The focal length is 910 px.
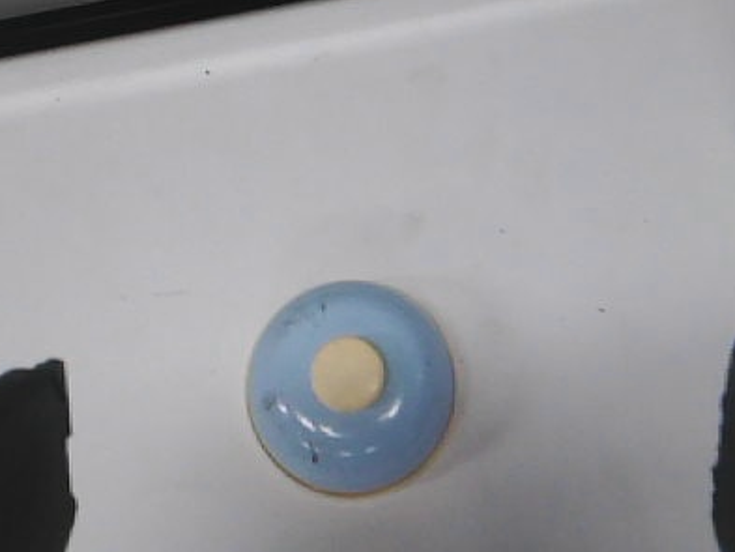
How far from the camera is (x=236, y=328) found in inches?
11.59

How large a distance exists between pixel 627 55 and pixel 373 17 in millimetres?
90

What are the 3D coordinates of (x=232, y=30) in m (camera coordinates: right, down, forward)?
(-0.047, -0.086, 0.319)

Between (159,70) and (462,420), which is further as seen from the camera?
(159,70)

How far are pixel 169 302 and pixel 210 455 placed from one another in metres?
0.050

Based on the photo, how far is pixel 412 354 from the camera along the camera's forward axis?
0.843 feet

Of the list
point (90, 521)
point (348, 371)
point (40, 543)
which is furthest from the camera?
point (90, 521)

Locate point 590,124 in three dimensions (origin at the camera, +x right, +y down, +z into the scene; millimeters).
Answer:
(76, -52, 308)

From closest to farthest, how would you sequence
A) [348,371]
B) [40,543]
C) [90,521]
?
[40,543]
[348,371]
[90,521]

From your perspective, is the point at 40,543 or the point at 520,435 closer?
the point at 40,543

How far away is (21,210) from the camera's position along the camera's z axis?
0.304 m

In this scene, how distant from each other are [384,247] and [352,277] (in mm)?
14

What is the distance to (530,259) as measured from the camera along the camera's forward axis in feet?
0.977

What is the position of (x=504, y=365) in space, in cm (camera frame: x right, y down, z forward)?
(4.3, 2.8, 29.0)

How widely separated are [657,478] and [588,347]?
0.142ft

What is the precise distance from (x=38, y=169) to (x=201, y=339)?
0.081 metres

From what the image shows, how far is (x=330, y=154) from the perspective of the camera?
1.009 feet

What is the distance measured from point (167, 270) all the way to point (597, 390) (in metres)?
0.142

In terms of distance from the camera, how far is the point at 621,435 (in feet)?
0.931

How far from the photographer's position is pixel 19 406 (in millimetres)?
95

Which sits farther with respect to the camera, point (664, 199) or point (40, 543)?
point (664, 199)

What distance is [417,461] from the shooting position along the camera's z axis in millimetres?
259

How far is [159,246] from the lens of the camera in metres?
0.301
